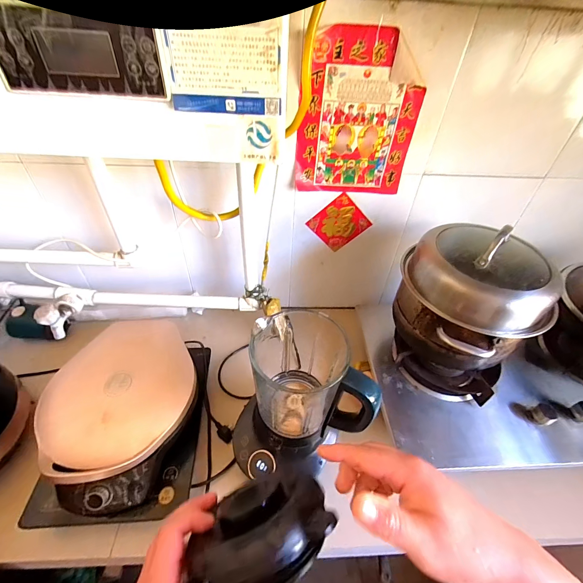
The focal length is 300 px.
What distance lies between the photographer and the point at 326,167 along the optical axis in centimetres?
68.9

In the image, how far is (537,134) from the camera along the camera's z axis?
645 millimetres

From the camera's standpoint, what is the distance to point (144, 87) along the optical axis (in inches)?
12.81

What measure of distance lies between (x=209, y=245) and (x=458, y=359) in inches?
24.97

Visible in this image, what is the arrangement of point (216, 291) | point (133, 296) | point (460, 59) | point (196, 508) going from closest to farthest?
point (196, 508) < point (460, 59) < point (133, 296) < point (216, 291)

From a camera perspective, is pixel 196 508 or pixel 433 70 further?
pixel 433 70

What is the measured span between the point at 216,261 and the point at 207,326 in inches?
8.13

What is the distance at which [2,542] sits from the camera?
1.767 feet

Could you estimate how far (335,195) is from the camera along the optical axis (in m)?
0.734

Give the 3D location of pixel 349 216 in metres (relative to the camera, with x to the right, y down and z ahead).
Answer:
(0.149, -0.192, 0.775)

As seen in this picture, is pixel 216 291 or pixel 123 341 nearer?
pixel 123 341

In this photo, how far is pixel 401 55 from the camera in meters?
0.544

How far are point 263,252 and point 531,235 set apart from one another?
1039mm

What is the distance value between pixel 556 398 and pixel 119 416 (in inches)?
39.16

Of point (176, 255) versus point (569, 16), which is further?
point (176, 255)

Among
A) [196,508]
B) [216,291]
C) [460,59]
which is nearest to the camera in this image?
[196,508]

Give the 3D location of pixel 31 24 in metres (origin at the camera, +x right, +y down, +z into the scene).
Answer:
(-0.250, -0.256, 0.290)

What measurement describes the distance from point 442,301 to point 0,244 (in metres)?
1.176

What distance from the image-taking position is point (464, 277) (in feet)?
1.702

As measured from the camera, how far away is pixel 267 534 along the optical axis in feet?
0.802

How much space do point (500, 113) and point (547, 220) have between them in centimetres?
57.9

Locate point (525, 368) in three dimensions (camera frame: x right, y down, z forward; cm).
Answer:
(62.7, 20.6, 80.9)

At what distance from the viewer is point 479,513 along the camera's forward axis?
0.804 feet
